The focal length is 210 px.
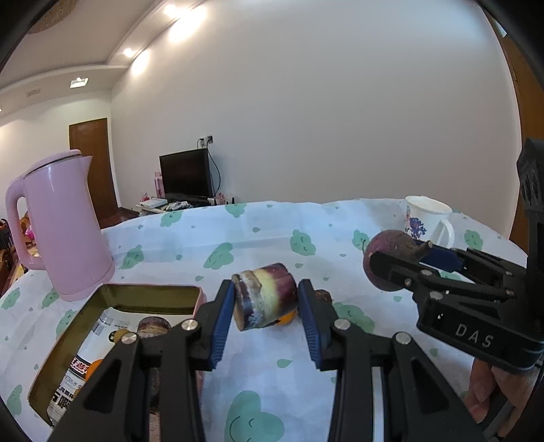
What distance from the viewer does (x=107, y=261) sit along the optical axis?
11.32 inches

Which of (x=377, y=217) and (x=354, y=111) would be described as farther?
(x=354, y=111)

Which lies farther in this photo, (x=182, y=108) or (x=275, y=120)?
(x=182, y=108)

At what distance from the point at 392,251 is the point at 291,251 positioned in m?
0.227

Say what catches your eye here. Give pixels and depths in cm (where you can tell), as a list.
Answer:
- desk (238, 245): 36.5 cm
- small orange fruit (285, 320)
- open rectangular tin (112, 299): 20.8 cm
- short sugarcane segment (265, 298): 11.2 cm

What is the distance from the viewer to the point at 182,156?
5.729 feet

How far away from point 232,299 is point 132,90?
144.00 inches

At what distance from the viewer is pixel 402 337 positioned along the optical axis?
0.062m

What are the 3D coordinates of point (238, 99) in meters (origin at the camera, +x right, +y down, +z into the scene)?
(-0.221, -1.066, 1.405)

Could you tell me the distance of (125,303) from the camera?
0.213m

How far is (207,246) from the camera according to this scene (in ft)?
1.190

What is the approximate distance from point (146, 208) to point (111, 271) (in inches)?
77.62

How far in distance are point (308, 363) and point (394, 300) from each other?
0.139 meters

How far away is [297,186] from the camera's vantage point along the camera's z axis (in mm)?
1438

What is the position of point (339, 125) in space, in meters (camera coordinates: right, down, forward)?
(0.459, -0.673, 1.127)

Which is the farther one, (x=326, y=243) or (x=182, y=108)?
(x=182, y=108)

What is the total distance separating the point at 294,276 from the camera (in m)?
0.289

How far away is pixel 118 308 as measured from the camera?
21.5 centimetres
